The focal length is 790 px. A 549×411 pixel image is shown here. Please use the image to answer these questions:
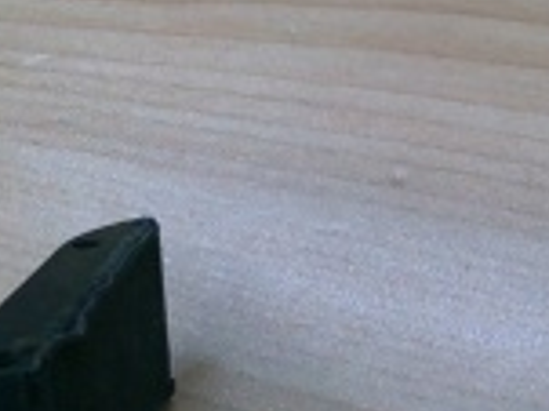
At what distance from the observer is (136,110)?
13.1cm

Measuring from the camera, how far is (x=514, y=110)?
0.405ft

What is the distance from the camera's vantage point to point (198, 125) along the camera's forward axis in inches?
5.03

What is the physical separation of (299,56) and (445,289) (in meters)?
0.048

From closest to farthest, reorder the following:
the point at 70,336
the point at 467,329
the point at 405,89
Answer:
the point at 70,336
the point at 467,329
the point at 405,89

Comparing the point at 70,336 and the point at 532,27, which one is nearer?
the point at 70,336

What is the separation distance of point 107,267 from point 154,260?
1.0cm

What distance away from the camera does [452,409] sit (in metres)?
0.100

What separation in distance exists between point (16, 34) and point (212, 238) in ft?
0.177

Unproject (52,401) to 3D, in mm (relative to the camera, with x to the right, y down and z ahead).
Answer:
(-18, 16, 66)

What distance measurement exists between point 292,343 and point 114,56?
60 mm

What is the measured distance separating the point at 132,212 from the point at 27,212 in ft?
0.052

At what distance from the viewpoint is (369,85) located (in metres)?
0.129

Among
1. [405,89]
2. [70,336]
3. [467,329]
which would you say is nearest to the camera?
[70,336]

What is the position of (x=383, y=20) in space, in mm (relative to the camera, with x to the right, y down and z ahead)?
(19, -32, 135)

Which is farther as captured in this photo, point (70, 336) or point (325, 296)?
point (325, 296)

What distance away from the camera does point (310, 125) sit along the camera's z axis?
0.412 feet

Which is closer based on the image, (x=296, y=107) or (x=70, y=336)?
(x=70, y=336)

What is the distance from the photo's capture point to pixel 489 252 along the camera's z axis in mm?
111

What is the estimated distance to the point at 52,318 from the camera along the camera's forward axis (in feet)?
0.236

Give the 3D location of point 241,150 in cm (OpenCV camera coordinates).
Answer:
(-0.5, -0.8, 12.5)

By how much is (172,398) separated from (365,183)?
42 millimetres

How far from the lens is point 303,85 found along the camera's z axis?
0.426ft
